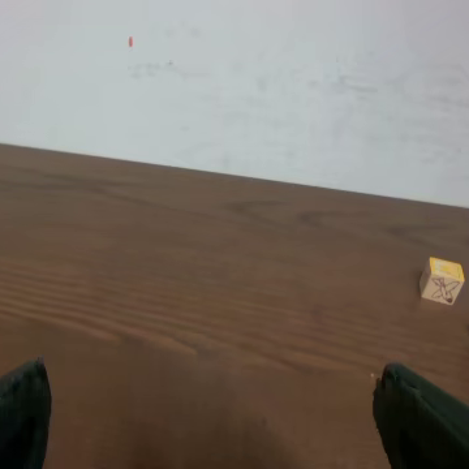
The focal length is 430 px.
The yellow-green cube at (442, 279) lies ahead of the gripper tips, along the gripper axis, by 26.7 cm.
In this image, the yellow-green cube at (442, 279) sits on the gripper's right.
